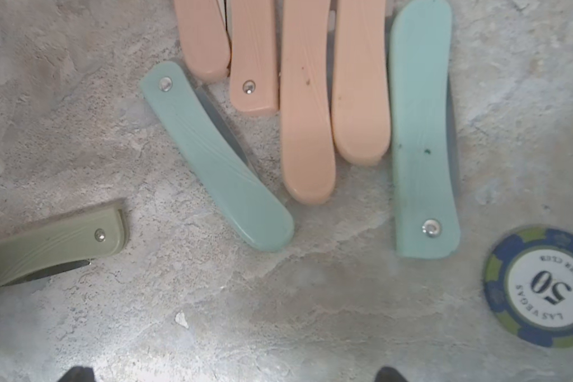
### How much farther forward along the gripper's pointing direction is the light teal fruit knife at (210, 149) than the fingertips? Round it.
4 in

### For the next grasp on the poker chip, shift left or shift right?
Right

### How far is the poker chip from where the picture was taken? Round it.
5 in

### Does reaching the light teal fruit knife at (210, 149) mean moving the hand left or right?
Left

